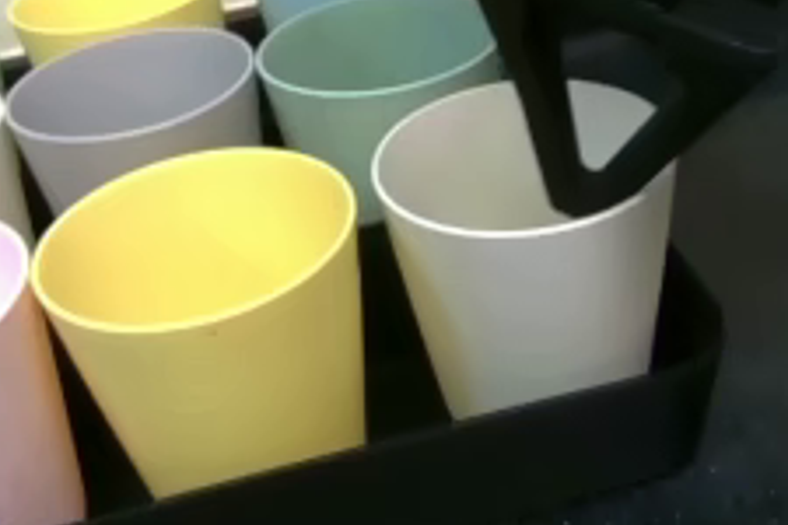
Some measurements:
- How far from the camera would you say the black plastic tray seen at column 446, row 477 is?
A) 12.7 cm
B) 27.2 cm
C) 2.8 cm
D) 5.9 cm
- B
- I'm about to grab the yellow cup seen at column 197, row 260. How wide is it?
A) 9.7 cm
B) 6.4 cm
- B
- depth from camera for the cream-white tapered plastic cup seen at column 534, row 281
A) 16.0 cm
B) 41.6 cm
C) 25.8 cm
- C
